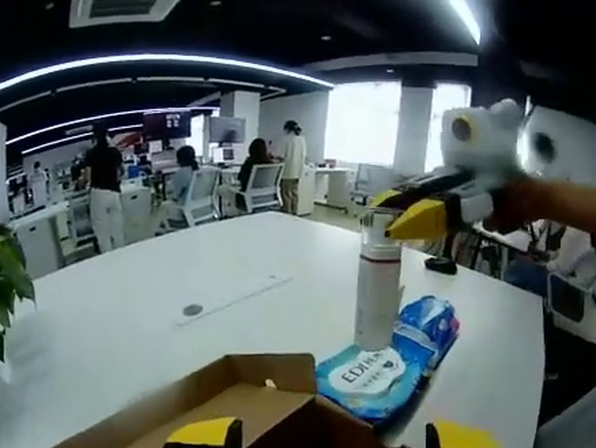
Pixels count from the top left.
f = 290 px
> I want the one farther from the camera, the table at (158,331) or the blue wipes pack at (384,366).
the table
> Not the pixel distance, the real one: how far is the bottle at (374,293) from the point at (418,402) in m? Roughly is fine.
0.21 m
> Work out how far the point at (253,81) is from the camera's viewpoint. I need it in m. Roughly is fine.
5.15 m
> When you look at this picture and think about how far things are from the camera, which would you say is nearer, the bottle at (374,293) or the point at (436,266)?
the bottle at (374,293)
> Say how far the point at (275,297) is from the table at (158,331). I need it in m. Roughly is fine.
0.25 m
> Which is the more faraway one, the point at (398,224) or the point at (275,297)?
the point at (275,297)
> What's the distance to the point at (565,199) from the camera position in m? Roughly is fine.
0.22 m
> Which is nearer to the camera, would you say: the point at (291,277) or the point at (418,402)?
the point at (418,402)
